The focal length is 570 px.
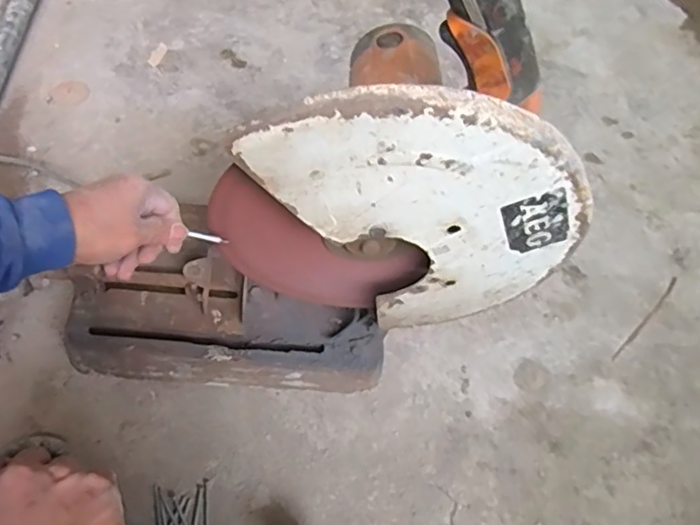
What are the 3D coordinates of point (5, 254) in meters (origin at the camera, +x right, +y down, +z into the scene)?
(-0.236, -0.005, 0.360)

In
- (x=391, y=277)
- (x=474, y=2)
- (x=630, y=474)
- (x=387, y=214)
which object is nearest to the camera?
(x=474, y=2)

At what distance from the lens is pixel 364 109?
393 mm

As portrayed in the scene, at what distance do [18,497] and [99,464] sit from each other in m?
0.513

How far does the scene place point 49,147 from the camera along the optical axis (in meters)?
0.984

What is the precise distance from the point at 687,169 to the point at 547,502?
2.387 ft

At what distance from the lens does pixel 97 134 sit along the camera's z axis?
3.360 ft

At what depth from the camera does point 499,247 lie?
530 mm

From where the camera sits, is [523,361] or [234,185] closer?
[234,185]

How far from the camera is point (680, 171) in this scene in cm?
119.3

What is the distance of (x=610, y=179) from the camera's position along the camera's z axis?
1.154 meters

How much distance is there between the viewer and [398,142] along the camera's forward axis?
41.4 cm

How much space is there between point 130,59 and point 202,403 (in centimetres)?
74.9

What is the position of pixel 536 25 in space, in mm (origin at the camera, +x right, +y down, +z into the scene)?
(429, -565, 1414)

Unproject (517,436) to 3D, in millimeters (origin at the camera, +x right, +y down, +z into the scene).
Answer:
(229, 246, 872)

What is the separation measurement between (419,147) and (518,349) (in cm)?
60.0

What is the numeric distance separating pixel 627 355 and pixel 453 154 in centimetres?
67.8

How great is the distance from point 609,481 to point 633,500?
0.034 m

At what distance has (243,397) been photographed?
0.816 meters

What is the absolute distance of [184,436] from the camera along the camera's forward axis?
78.0 centimetres

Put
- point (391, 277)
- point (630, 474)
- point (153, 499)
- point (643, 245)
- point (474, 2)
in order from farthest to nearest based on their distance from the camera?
point (643, 245), point (630, 474), point (153, 499), point (391, 277), point (474, 2)

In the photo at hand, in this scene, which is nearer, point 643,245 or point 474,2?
point 474,2
